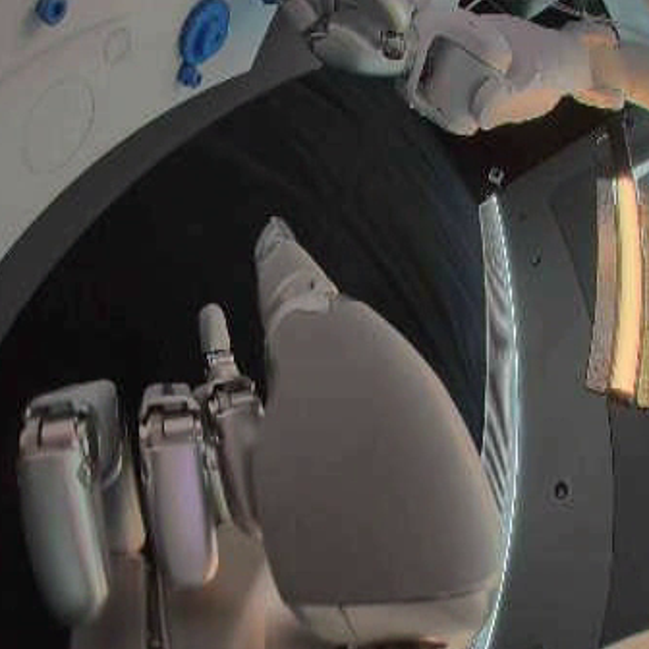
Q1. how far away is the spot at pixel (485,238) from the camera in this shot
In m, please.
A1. 2.25 m

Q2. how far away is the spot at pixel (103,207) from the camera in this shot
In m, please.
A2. 0.22 m

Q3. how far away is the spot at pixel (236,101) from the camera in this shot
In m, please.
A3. 0.39 m

